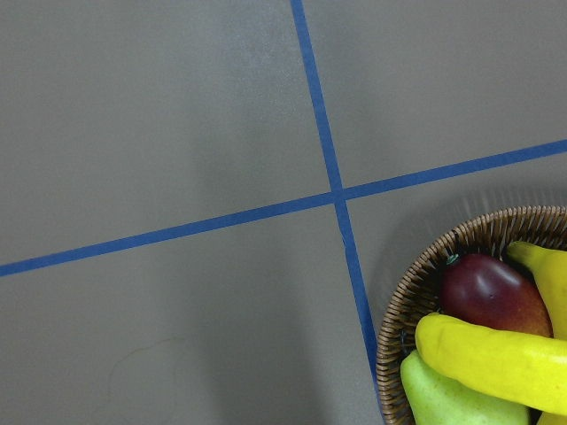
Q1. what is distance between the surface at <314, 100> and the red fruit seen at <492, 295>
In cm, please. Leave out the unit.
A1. 20.5

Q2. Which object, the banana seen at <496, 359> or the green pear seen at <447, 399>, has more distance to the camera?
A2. green pear

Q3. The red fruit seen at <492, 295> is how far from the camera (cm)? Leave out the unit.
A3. 27.0

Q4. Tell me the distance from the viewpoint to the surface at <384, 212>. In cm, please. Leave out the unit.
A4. 33.9

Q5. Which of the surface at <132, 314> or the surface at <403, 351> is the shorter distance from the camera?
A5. surface at <403, 351>

